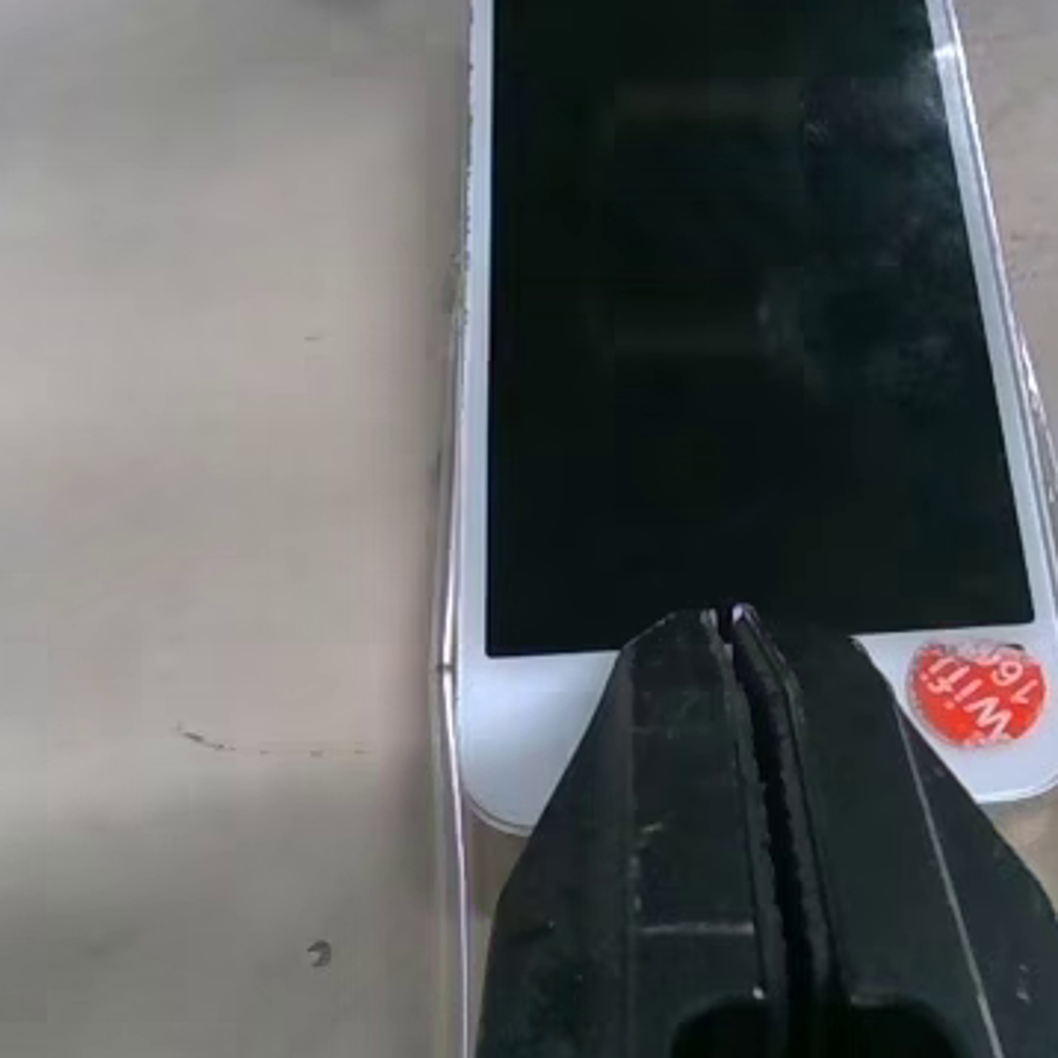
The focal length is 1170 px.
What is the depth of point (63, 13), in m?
0.167
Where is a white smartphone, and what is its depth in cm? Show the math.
Pixel: (743, 367)
Edges: (458, 362), (1015, 328)
Apparent span = sqrt((1015 - 458)**2 + (362 - 328)**2) = 558 px
Actual span ~ 5.8 cm
Depth = focal length * actual span / apparent span = 1170 * 5.8 / 558 = 12.2 cm
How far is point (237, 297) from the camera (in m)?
0.141
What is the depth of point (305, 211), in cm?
14.6
